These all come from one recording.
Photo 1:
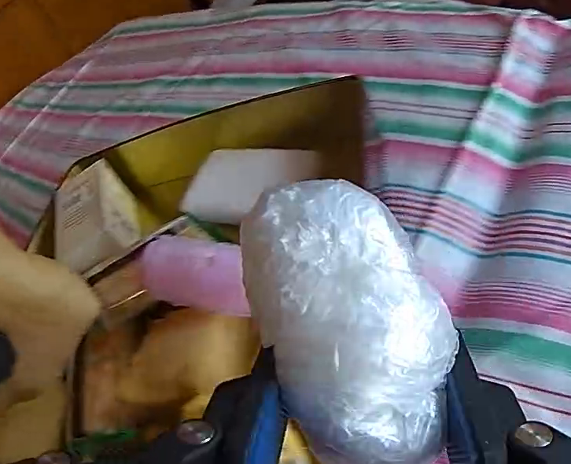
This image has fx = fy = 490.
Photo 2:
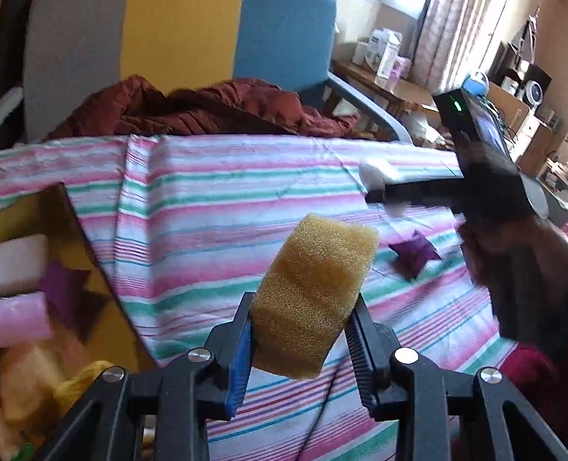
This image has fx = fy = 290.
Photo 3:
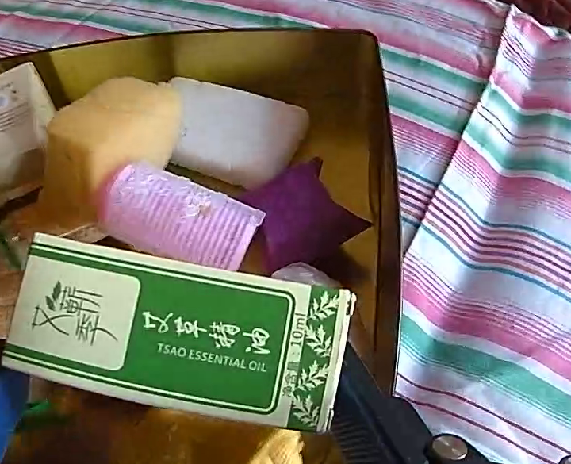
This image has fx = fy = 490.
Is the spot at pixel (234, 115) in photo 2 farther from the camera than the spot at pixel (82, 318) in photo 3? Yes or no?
yes
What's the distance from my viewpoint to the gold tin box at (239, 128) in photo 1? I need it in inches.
14.1 inches
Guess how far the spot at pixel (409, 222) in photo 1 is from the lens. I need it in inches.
11.0 inches
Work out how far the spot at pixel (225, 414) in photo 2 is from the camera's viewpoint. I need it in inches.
2.5 inches
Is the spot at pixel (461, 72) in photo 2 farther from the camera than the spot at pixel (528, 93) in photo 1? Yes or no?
yes
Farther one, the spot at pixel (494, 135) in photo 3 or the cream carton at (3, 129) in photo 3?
the spot at pixel (494, 135) in photo 3
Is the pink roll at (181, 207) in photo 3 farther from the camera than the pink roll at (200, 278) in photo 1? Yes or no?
no
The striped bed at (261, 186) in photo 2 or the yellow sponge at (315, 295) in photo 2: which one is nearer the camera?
the yellow sponge
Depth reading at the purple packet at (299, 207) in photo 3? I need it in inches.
8.7 inches
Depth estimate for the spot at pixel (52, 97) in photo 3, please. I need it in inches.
12.8 inches
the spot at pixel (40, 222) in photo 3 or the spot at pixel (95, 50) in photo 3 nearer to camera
the spot at pixel (40, 222) in photo 3
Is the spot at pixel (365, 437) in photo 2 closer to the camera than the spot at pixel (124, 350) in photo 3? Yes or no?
no
